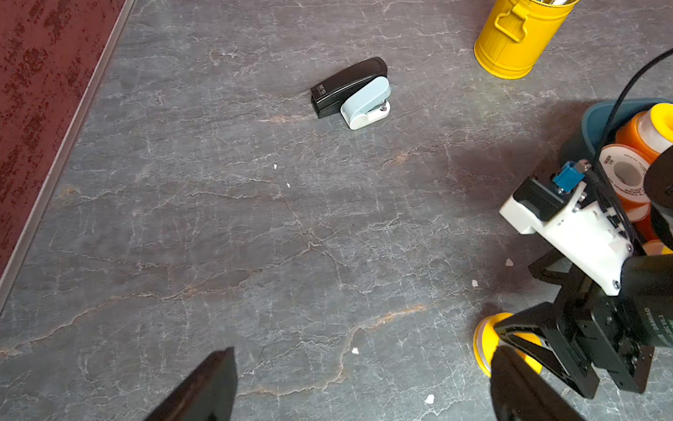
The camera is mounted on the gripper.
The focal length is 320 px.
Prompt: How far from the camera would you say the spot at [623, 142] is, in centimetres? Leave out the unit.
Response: 35.9

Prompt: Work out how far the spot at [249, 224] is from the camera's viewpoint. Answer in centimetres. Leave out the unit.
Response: 36.2

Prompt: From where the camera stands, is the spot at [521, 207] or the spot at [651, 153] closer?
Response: spot at [521, 207]

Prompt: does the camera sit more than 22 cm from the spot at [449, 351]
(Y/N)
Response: Y

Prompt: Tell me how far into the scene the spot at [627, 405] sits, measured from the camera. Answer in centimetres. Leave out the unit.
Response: 30.2

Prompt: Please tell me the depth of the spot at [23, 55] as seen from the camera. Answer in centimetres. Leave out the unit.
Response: 38.9

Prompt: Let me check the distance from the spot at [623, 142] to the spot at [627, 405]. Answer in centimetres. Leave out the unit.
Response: 27.0

